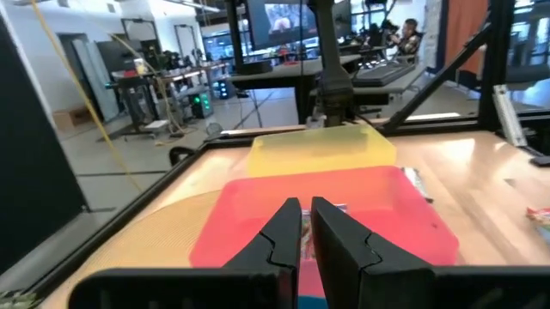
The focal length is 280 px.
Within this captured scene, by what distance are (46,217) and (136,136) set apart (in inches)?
110.68

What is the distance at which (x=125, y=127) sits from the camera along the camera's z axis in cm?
486.7

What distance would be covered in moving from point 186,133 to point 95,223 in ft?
7.583

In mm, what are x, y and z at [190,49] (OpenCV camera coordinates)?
(-1609, -2005, 5130)

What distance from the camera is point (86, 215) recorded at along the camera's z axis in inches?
94.90

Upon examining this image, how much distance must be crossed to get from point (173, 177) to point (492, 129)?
76.3cm

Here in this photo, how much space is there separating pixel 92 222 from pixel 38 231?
0.345 m

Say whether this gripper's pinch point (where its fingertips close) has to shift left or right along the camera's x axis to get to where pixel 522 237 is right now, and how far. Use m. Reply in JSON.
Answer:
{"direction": "right", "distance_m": 0.287}

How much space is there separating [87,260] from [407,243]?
44.9cm

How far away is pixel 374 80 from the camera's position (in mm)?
1034

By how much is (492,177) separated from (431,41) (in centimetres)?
492.4

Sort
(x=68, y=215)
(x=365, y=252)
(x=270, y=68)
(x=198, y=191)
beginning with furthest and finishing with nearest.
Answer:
1. (x=68, y=215)
2. (x=270, y=68)
3. (x=198, y=191)
4. (x=365, y=252)

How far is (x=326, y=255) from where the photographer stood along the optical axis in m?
0.084

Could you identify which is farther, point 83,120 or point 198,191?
point 83,120

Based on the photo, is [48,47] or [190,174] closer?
[190,174]

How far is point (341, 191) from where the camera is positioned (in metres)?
0.417

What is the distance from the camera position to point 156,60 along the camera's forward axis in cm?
461.4

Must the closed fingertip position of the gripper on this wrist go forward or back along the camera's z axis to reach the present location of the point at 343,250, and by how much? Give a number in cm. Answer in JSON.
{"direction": "back", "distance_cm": 4.1}

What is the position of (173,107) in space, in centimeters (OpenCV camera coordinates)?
(-181.1, -86.8, 483.2)

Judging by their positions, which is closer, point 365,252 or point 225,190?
point 365,252

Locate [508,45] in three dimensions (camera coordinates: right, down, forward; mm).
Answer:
(495, -241, 590)

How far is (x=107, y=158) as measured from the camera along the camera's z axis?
3.850 meters

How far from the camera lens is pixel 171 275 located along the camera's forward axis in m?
0.035

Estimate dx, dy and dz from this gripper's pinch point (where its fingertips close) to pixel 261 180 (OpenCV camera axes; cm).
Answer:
(-3.4, 1.6, 31.3)

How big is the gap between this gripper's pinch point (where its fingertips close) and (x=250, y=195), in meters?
0.326

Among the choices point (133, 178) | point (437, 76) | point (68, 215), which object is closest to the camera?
point (437, 76)

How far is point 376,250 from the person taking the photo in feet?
0.211
